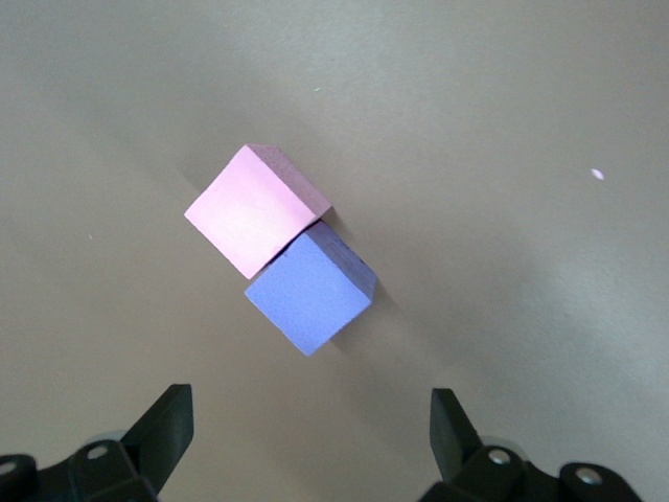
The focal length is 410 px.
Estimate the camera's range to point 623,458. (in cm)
31.1 centimetres
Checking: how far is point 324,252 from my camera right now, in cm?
25.0 centimetres
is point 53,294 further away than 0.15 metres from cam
yes
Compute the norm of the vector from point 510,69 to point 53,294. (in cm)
40.7 centimetres
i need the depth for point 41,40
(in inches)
12.0 inches
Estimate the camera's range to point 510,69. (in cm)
26.0 centimetres
